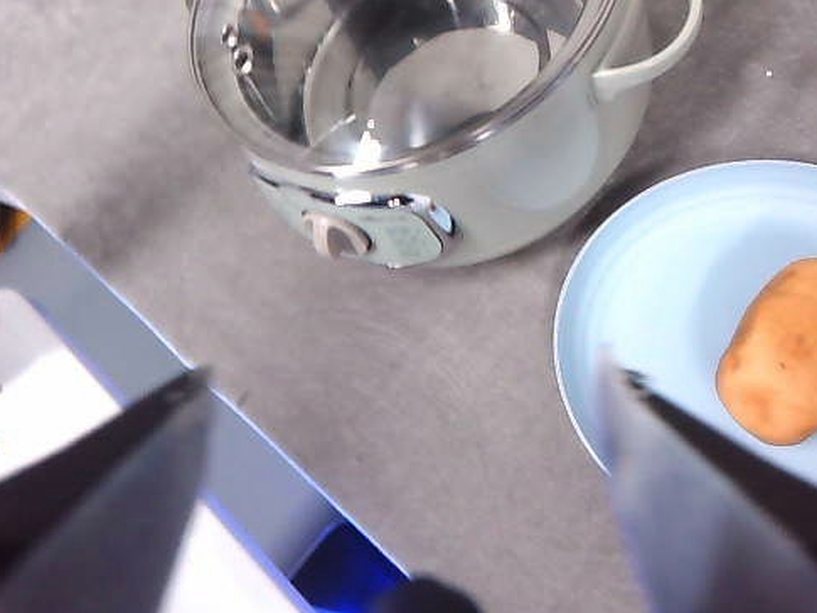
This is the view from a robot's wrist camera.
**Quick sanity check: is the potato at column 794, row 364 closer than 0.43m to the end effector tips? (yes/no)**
Yes

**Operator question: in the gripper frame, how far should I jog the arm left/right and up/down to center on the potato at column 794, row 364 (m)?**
Right 0.168m / down 0.100m

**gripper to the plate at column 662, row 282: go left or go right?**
Right

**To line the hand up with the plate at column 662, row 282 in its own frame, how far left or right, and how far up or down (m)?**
Right 0.140m / down 0.102m

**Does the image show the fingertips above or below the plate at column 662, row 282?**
Below

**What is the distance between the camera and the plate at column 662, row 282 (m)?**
0.418m

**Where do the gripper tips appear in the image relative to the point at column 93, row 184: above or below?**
Below

